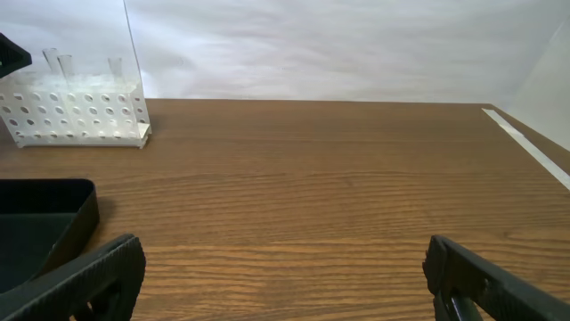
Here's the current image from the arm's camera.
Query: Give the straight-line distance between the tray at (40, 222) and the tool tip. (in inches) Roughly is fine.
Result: 13 inches
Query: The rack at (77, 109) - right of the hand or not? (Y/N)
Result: N
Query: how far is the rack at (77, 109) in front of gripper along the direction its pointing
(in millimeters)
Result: 282 millimeters
